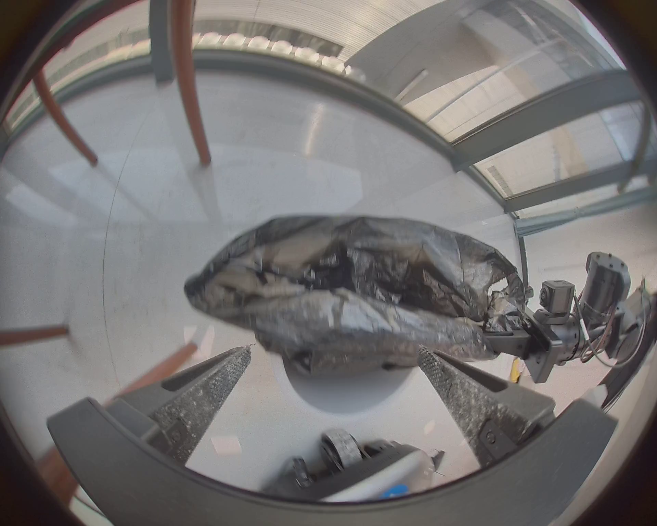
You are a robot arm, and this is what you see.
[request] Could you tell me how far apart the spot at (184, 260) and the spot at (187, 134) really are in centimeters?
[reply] 33.8 centimeters.
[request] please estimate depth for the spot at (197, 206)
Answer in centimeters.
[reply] 32.8 centimeters.
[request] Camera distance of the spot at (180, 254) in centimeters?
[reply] 30.0 centimeters.
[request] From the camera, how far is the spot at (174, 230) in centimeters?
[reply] 29.8 centimeters.
